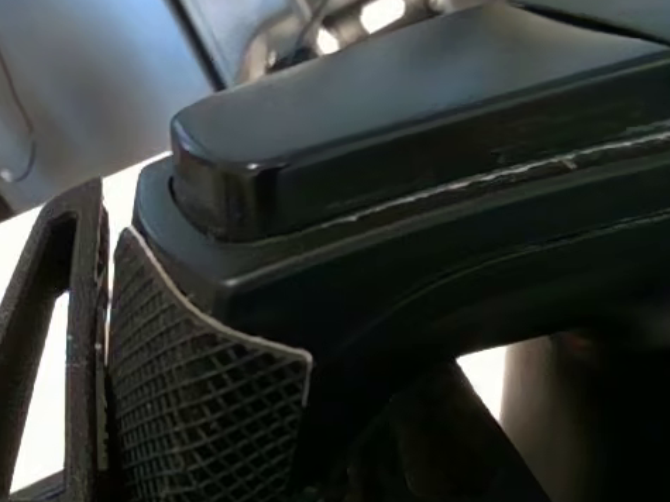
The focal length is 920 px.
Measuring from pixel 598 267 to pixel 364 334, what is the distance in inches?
0.73

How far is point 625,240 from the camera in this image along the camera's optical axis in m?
0.076

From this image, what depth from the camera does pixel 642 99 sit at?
0.248 feet

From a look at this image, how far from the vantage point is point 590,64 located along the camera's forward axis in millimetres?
76

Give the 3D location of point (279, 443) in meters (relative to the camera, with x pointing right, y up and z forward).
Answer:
(-0.005, -0.016, 0.076)

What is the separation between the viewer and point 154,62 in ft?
5.914

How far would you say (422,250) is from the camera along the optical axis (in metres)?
0.072

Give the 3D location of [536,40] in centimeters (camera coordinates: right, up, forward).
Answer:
(1.6, 1.8, 8.3)

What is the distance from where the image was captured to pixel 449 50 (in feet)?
0.283

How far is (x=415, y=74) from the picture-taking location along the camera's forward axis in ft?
0.268

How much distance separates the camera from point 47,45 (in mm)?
1740

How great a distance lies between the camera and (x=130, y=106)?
1865 millimetres

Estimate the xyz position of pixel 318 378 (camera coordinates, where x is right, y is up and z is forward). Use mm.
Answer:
(-2, -10, 74)
